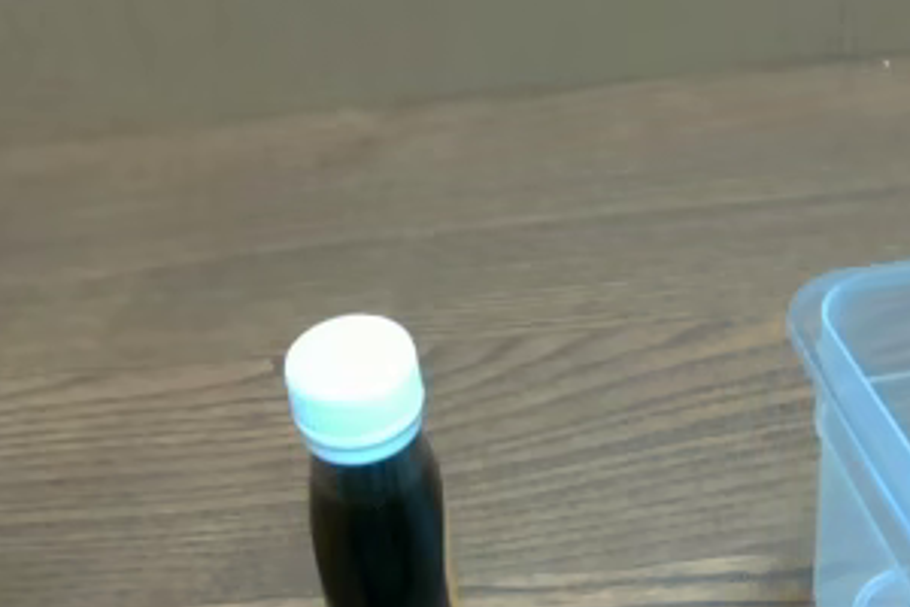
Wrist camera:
* **camera depth of the white ribbed cap near (x=356, y=393) (centimeters):** 21
* **the white ribbed cap near (x=356, y=393) est. width (centimeters):** 3
